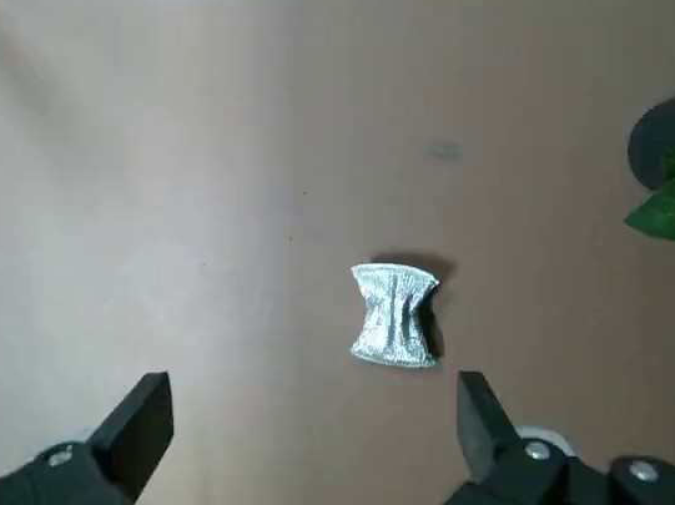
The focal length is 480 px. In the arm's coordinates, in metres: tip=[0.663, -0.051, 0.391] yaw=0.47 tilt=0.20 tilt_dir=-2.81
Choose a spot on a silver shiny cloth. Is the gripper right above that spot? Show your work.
Silver shiny cloth: at (394, 289)
Where the gripper would land: (408, 226)
Gap right in the image ≈ -0.012 m
Gap up in the image ≈ -0.067 m
Image right, in the arm's axes = (cos(yaw), sin(yaw)) = (cos(0.47), sin(0.47)) = (0.892, 0.453)
Image up, in the arm's axes = (-sin(yaw), cos(yaw)) = (-0.453, 0.892)
Move = gap right × image right + gap up × image up = -0.012 × (0.892, 0.453) + (-0.067) × (-0.453, 0.892) = (0.020, -0.065) m
New position = tip + move = (0.663, -0.051) + (0.020, -0.065) = (0.683, -0.116) m
Distance to move = √(0.020² + (-0.065)²) = 0.068 m
Lined up (within 0.02 m)? 0.068 ≥ 0.02, so no
